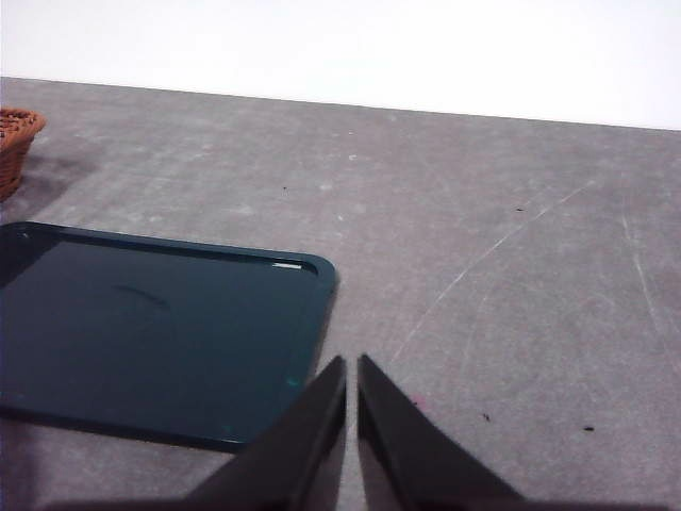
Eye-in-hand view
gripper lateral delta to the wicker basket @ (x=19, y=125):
Left: 27.9cm.
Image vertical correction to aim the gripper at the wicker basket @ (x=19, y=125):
Up.
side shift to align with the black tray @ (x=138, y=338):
Left: 12.5cm.
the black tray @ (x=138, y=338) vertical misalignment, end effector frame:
Down: 7.8cm.
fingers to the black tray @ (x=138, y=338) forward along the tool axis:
14.4cm.
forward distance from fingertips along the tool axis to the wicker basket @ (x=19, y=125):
31.6cm.
